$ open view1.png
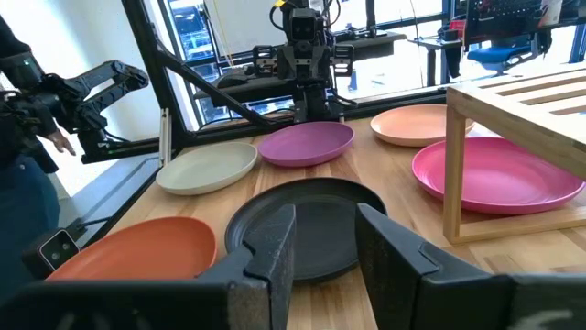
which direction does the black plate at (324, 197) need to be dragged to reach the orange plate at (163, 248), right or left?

Left.

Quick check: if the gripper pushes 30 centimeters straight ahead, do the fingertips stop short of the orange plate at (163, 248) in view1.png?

No.

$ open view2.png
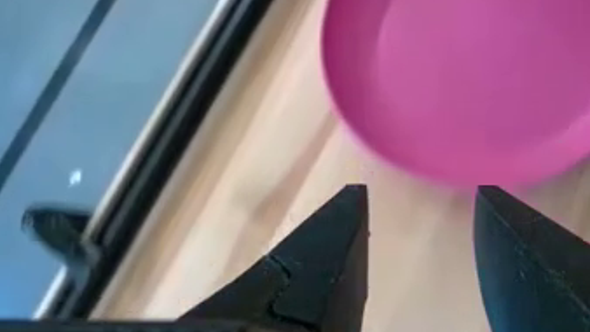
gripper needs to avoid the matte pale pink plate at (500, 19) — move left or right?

Left.

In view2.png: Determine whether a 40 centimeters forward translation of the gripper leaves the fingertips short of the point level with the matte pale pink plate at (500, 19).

No.

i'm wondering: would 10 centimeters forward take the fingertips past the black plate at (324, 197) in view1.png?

No.

